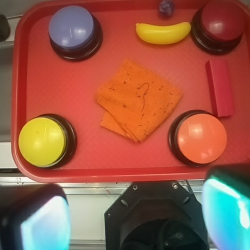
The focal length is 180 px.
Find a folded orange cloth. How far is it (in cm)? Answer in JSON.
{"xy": [137, 99], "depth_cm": 29.1}
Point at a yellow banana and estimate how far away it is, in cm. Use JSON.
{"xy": [163, 33], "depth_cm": 28.7}
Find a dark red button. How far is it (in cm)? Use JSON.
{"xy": [222, 23], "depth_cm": 26.9}
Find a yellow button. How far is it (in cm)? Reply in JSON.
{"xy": [42, 141], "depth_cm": 25.6}
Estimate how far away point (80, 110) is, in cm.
30.3
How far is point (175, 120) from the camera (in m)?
0.292
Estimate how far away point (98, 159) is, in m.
0.298
